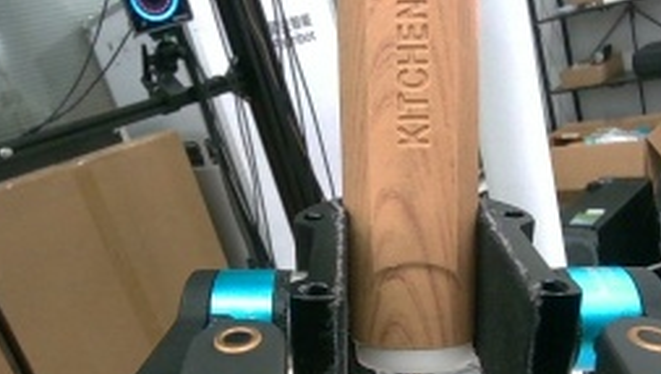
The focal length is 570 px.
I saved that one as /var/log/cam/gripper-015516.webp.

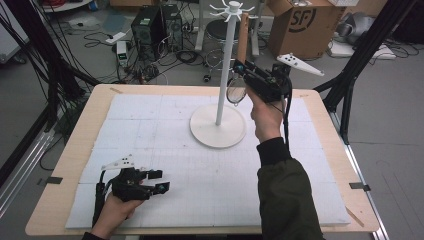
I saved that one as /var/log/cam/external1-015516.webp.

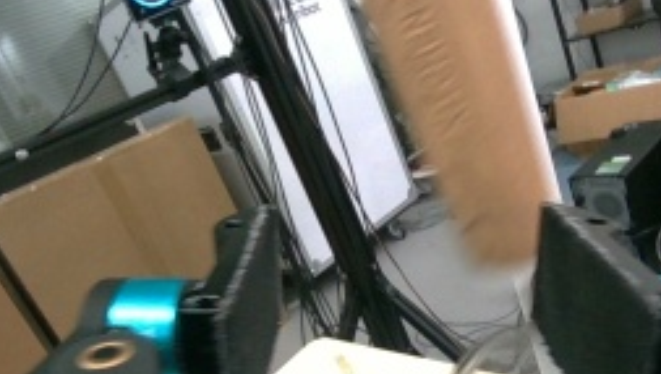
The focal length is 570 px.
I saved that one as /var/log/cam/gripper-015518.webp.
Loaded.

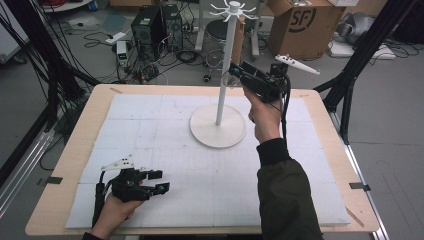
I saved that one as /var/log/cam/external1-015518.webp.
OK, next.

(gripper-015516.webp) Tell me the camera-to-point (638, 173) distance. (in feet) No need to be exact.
Roughly 7 ft.
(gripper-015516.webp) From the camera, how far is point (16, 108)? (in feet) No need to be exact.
Roughly 8 ft.
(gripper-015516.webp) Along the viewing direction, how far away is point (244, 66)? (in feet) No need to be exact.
Roughly 4 ft.
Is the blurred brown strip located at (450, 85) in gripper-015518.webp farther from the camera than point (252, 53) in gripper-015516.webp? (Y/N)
N.
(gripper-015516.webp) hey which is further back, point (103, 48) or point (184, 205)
Point (103, 48).
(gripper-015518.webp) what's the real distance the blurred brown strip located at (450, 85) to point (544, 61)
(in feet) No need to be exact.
Roughly 10 ft.
